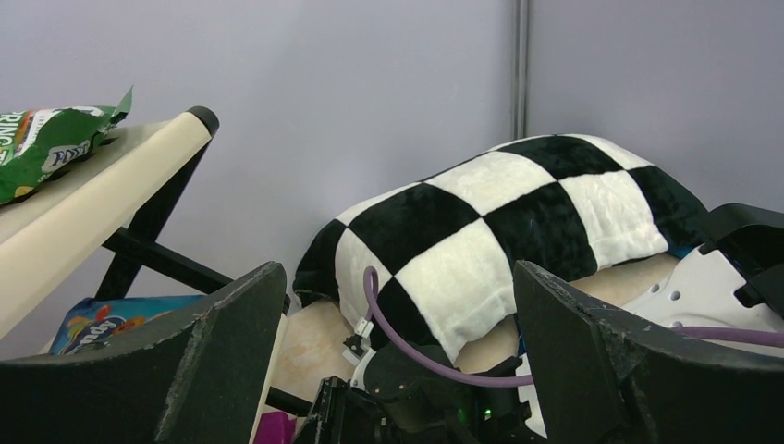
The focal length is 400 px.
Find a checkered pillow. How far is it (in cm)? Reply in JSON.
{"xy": [557, 201], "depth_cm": 59.1}
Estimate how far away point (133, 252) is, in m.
0.373
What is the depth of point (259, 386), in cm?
12.3
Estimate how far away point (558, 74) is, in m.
0.840
